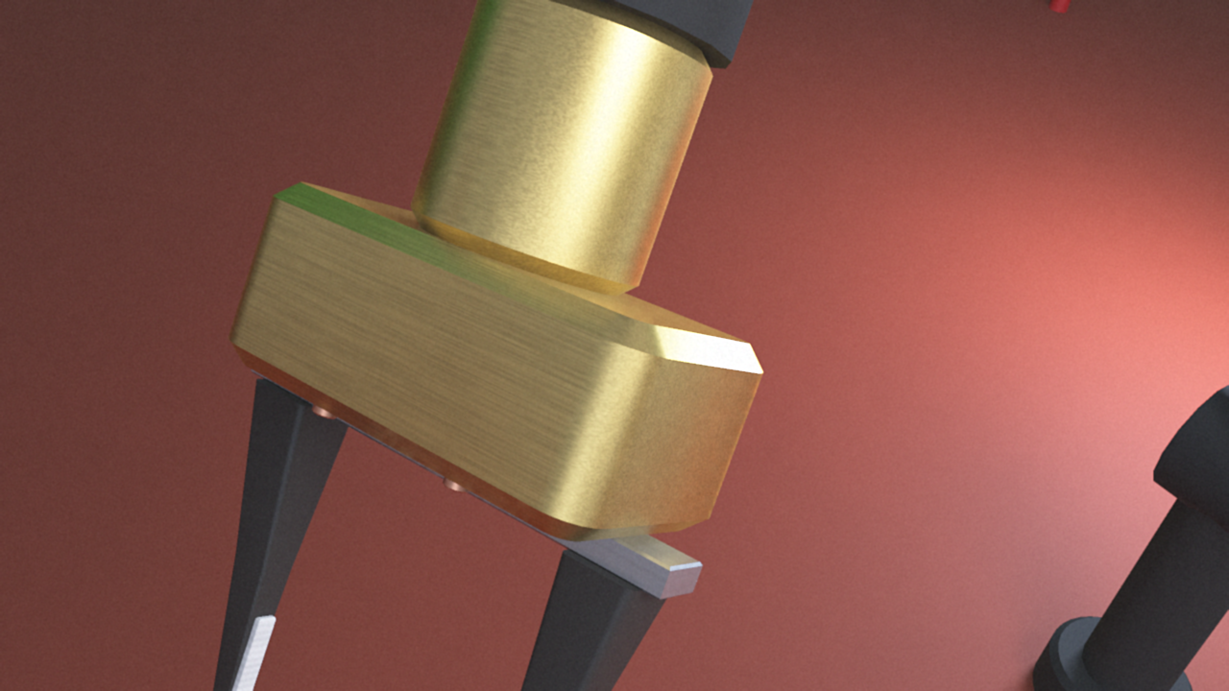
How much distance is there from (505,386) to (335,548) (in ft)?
1.84

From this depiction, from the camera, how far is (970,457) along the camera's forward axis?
88.1 centimetres

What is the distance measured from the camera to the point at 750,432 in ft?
2.83

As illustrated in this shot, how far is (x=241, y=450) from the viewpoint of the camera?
0.77 metres

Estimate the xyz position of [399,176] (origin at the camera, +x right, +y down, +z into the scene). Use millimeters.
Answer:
(-197, -156, 1072)

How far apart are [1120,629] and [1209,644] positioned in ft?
0.51

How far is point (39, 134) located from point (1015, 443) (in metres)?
0.87

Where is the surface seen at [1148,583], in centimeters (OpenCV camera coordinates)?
(29.0, 12.9, 63.5)

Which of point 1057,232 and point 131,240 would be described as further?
point 1057,232

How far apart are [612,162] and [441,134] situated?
32 millimetres

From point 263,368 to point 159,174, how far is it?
2.858 feet

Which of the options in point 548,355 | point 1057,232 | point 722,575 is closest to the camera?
point 548,355

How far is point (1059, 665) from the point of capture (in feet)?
2.25

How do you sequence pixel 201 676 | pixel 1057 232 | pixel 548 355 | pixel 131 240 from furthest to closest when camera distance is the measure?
pixel 1057 232 → pixel 131 240 → pixel 201 676 → pixel 548 355

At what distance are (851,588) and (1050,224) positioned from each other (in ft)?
1.97

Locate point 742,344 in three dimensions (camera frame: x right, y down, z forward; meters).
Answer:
(0.023, 0.000, 0.211)

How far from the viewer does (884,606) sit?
2.456 feet

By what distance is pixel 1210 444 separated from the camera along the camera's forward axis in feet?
1.90

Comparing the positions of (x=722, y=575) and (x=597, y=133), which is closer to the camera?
(x=597, y=133)

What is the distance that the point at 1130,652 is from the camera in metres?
0.65

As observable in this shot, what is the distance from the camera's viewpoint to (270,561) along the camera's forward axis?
24.4 cm

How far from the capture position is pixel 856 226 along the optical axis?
113.2cm
